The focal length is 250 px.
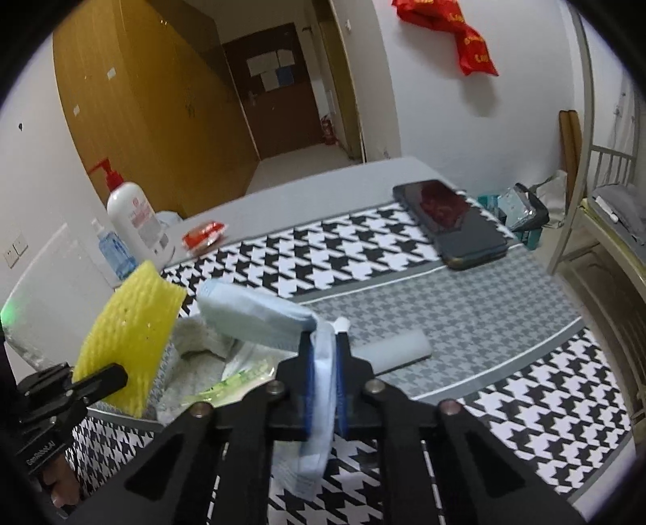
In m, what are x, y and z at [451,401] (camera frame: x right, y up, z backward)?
(0.042, -0.042, -0.066)

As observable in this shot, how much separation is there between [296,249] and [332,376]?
19.8cm

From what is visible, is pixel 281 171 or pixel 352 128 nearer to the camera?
pixel 352 128

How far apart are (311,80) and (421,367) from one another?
379.8 centimetres

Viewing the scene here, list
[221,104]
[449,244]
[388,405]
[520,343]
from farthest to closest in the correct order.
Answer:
[221,104] > [449,244] > [520,343] > [388,405]

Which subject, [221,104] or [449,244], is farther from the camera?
[221,104]

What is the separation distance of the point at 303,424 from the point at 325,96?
383.9cm

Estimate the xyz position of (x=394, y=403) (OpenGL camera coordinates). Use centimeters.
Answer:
(2.3, -4.1, -6.9)

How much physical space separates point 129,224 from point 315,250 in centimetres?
26.7

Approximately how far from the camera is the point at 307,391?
0.259ft

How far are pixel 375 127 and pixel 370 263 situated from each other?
1.50m

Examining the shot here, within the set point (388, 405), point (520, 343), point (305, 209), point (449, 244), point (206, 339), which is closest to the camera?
point (388, 405)

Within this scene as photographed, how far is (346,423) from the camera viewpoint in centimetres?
6.7

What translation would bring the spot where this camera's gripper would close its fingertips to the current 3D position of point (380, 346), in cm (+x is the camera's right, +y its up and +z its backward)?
(3.7, -1.2, -3.1)

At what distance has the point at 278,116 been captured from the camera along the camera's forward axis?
3.02m

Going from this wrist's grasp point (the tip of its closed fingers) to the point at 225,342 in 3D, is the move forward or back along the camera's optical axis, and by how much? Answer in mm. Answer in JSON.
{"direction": "forward", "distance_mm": 46}

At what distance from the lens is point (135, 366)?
0.12 metres

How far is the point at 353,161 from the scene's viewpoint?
2.52m

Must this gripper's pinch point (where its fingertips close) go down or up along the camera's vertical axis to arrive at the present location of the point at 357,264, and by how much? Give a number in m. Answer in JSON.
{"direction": "up", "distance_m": 0.046}

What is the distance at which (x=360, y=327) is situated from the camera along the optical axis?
0.19m

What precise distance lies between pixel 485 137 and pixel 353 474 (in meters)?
1.55

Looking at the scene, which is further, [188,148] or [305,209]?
[188,148]

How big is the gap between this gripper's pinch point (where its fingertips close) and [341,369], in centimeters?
4.0

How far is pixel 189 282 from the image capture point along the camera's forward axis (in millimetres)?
286

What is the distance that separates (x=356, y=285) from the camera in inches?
8.63

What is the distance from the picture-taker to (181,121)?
1.29 m

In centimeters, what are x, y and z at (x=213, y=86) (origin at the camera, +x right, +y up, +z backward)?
(-117.4, 202.0, -188.4)
